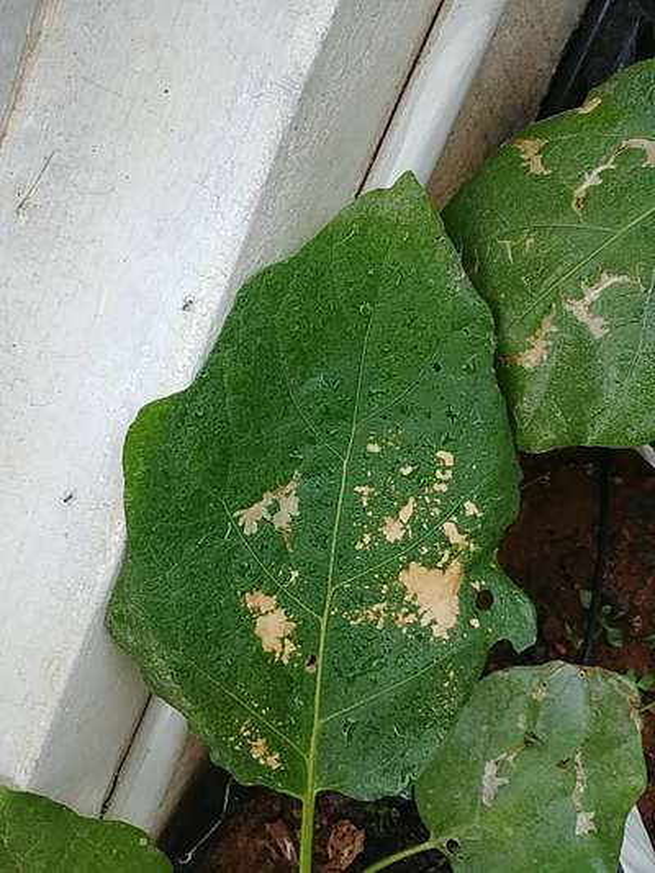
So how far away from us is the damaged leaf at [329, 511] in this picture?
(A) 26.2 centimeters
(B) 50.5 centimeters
B
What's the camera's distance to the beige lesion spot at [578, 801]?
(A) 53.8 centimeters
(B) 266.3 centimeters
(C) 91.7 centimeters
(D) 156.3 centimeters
A
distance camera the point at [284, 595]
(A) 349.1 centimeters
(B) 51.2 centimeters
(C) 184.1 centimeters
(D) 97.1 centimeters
B
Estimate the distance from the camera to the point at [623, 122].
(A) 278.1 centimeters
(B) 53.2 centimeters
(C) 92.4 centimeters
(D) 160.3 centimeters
B
